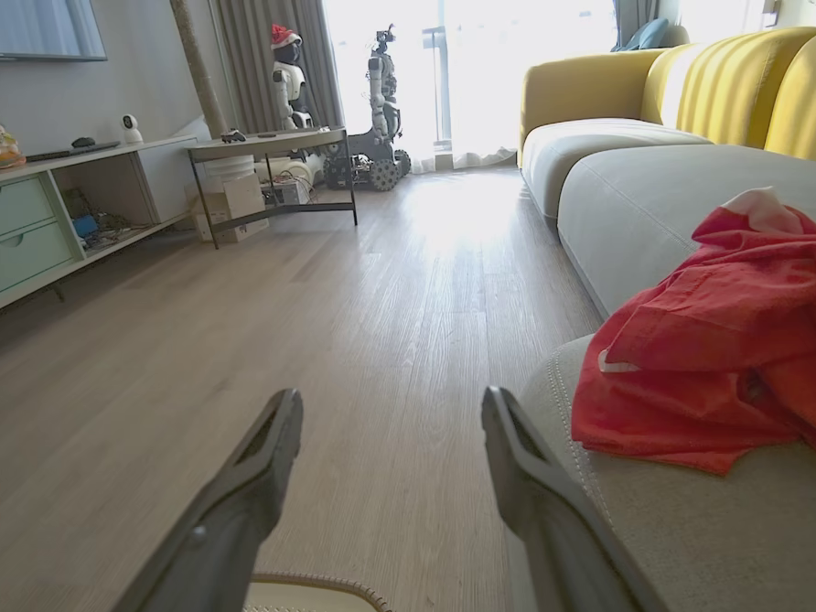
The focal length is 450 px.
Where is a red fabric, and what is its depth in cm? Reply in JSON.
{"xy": [797, 339], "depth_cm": 26.0}
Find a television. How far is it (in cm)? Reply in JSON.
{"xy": [41, 39], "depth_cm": 187.5}
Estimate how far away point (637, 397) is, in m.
0.31
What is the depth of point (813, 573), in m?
0.23
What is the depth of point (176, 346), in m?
1.35
